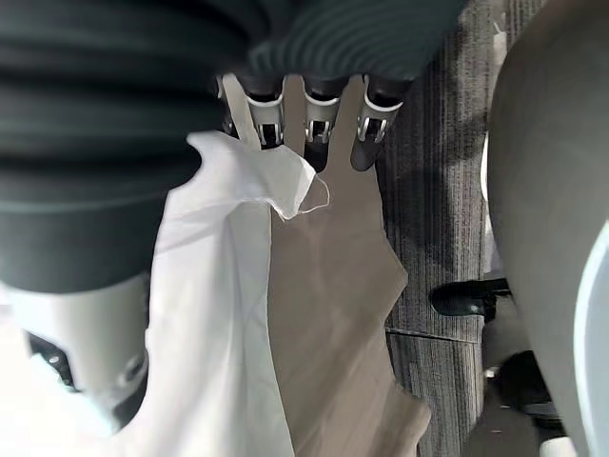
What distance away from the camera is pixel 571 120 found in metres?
0.098

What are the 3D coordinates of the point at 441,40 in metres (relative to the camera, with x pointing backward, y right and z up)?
(-0.074, 0.038, 0.052)

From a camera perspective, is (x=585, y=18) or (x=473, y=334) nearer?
(x=585, y=18)

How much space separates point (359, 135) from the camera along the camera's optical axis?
0.489ft

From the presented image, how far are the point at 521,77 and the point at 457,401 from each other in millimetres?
741

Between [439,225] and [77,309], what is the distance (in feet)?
1.988

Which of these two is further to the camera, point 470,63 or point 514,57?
point 470,63

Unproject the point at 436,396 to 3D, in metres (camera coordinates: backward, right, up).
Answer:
(-0.673, 0.328, -0.369)

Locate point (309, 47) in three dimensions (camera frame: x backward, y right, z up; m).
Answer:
(-0.063, 0.003, 0.042)

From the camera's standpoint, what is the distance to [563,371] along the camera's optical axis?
4.49 inches

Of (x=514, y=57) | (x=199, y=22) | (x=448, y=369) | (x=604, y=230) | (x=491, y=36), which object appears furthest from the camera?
(x=448, y=369)

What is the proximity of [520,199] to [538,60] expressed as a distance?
0.184 ft

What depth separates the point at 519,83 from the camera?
125 millimetres

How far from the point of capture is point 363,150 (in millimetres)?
156

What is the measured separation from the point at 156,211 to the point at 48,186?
0.018m

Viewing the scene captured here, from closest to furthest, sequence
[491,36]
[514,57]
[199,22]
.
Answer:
[199,22] → [514,57] → [491,36]

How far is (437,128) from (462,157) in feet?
0.234

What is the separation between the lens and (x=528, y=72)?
118 millimetres

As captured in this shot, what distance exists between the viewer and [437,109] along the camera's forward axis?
20.49 inches

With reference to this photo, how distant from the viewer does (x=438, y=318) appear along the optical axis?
0.619 metres

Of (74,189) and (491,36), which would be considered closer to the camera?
(74,189)

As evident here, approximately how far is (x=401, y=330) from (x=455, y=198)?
0.323 meters

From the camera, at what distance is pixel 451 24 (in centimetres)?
6.9
